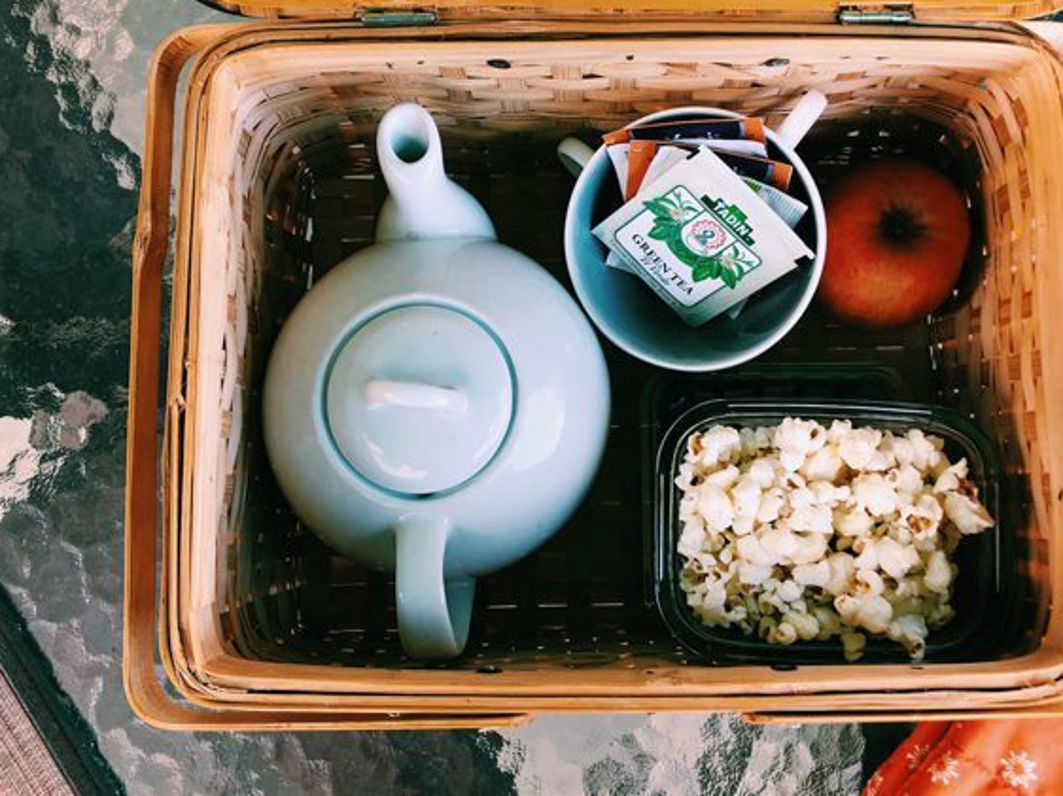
What depth does the camera see the red apple at (891, 242) at?
Answer:
~64.0 cm.
What distance is there between the teapot lid at (418, 398) and the green tea packet at (702, 239)?
Answer:
~16.0 cm.
The green tea packet at (702, 239) is how far from the camera?
Answer:
~60.0 cm.
What's the camera's distance to the teapot lid at (418, 398)?
Answer:
~50.1 cm.
